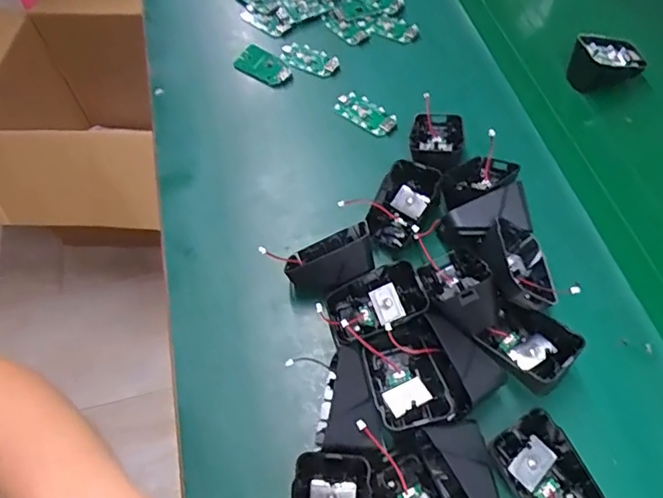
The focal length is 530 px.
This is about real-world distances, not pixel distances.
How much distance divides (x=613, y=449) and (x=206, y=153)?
0.419 m

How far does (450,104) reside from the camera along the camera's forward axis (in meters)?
0.493

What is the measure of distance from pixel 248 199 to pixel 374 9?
0.292 meters

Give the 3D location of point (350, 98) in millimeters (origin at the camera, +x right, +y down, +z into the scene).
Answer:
(19, -149, 529)

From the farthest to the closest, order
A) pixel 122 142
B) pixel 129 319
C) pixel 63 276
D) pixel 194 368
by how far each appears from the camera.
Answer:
1. pixel 63 276
2. pixel 129 319
3. pixel 122 142
4. pixel 194 368

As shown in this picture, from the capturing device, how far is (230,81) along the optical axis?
570 millimetres

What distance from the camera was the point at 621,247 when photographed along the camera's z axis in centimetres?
45.8

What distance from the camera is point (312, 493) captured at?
325mm

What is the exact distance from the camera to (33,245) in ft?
4.553

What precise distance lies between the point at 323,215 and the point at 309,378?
5.48 inches

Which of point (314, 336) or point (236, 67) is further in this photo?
point (236, 67)

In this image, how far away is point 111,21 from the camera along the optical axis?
1296 mm

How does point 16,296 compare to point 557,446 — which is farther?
point 16,296

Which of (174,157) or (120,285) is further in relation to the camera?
(120,285)

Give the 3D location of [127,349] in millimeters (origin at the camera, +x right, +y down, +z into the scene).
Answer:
(-487, 240, 1274)

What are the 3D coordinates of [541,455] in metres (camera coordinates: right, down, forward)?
(0.129, 0.127, 0.329)

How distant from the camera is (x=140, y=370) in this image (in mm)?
1263

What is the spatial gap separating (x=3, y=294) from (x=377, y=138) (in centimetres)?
121.9

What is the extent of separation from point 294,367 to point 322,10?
0.419 meters

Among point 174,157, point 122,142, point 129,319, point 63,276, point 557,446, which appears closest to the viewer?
point 557,446

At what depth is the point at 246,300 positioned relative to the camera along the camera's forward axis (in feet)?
1.372

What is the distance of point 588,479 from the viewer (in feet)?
1.067

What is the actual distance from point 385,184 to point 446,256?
0.258ft
